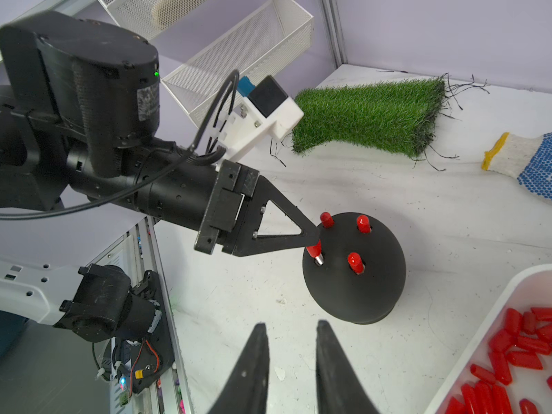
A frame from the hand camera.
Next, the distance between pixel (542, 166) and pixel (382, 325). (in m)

0.294 m

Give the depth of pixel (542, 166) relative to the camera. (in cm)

29.1 cm

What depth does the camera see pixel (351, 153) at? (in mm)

468 mm

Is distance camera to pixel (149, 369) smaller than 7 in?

No

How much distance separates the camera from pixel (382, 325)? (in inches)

11.2 in

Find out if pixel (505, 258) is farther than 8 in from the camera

Yes

